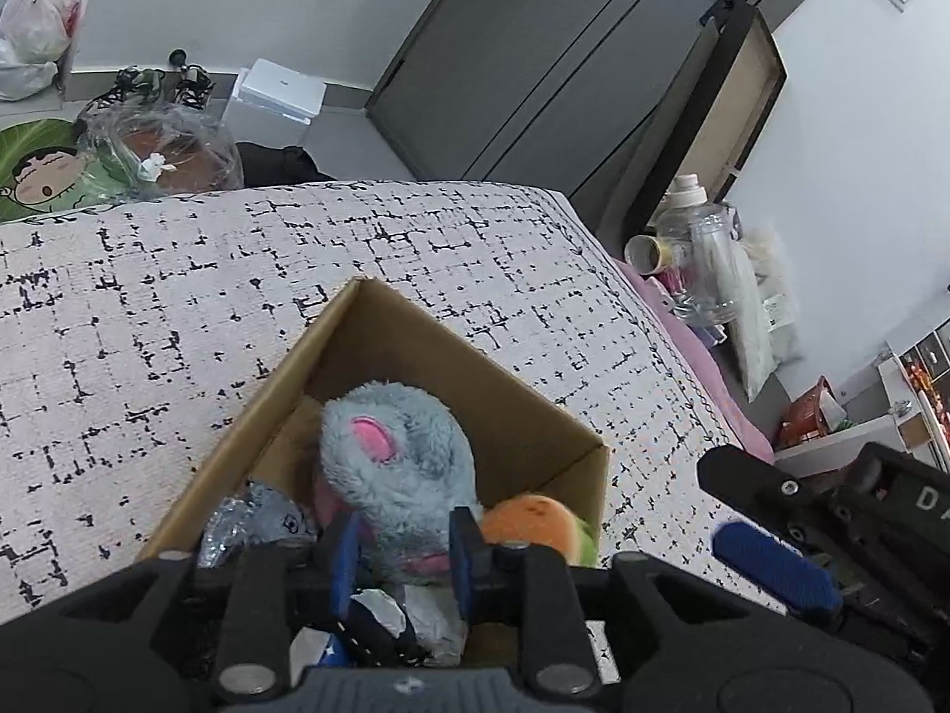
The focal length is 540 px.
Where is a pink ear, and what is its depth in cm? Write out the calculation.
Position in the image: (374, 439)
Edge pixels: (360, 417), (387, 460)
Size in the image = sqrt((387 - 360)^2 + (460 - 417)^2) = 51 px
Physical size: about 2.3 cm
Depth = focal length * physical size / size in the image = 540 * 2.3 / 51 = 24.4 cm
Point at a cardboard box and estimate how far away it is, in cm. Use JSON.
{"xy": [369, 334], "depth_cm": 26.4}
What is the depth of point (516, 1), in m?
1.068
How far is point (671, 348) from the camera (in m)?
0.555
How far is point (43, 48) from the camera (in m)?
0.764
